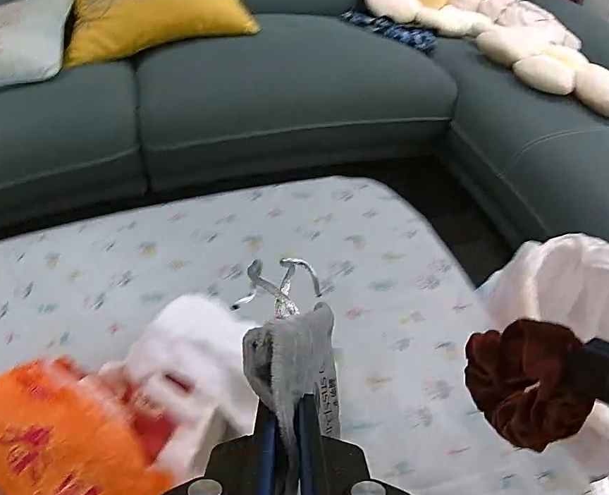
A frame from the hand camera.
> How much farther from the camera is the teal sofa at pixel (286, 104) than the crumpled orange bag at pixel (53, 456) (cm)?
It's 63.6 cm farther away.
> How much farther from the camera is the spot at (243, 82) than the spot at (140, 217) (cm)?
It's 37.3 cm farther away.
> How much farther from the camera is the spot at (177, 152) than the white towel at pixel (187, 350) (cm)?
It's 53.0 cm farther away.
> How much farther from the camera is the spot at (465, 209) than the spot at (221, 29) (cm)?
It's 35.7 cm farther away.
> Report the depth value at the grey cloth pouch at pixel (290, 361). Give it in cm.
About 11.1 cm from the camera.
